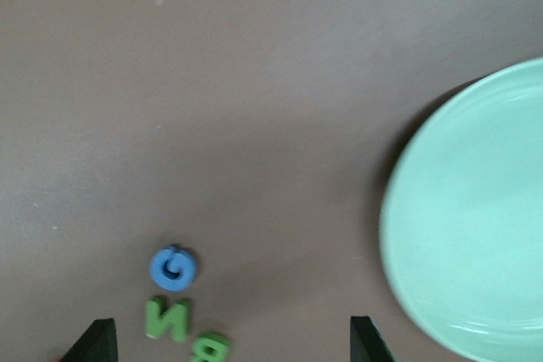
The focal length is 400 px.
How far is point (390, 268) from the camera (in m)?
0.250
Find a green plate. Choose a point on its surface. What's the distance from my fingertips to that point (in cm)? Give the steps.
Where the fingertips would meet: at (233, 324), depth ≈ 16.4 cm
Green plate: at (484, 216), depth ≈ 26.0 cm
Ahead = object depth - fingertip depth = 26.0 - 16.4 = 9.6 cm
Right of the fingertips ≈ 15.9 cm
Down from the fingertips ≈ -3.5 cm
Total distance = √(ahead² + right² + down²) = √(9.6² + 15.9² + (-3.5)²) = 18.9 cm
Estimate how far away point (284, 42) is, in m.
0.254
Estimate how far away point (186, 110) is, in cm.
26.8
